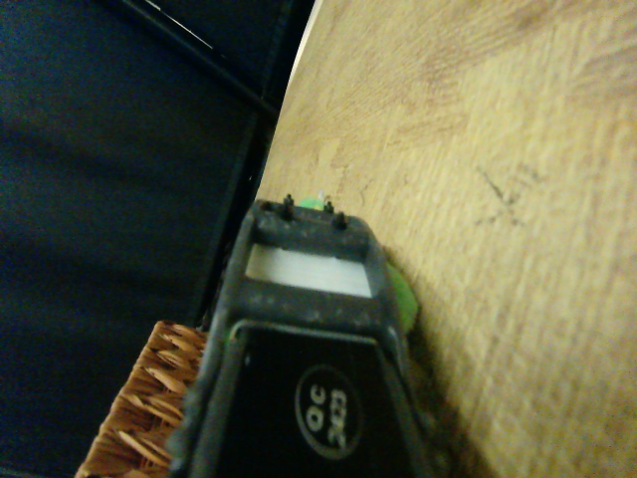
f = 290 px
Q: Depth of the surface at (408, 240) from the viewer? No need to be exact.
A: 3 in
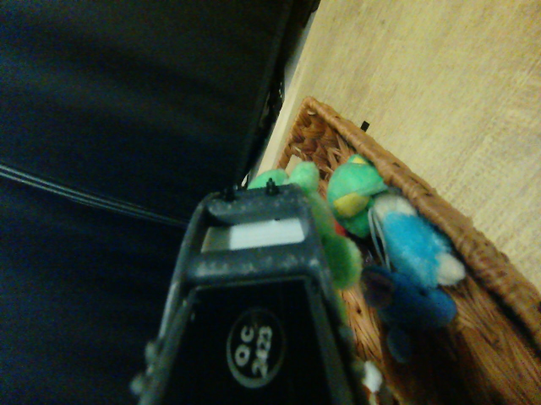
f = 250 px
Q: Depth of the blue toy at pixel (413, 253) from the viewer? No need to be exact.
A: 6 in
